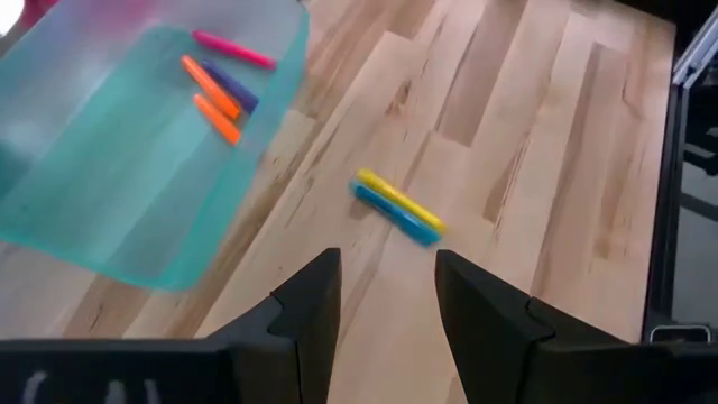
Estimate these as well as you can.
<question>Suppose the pink marker at <222, 45> gets packed so it sits right over the yellow marker at <367, 177>. In the photo, does the pink marker at <222, 45> move left or right?</question>
<answer>right</answer>
<question>Splitting the image down the middle and listing items per half, on which half's list, right or left, does the pink marker at <222, 45> not appear?</question>
<answer>right</answer>
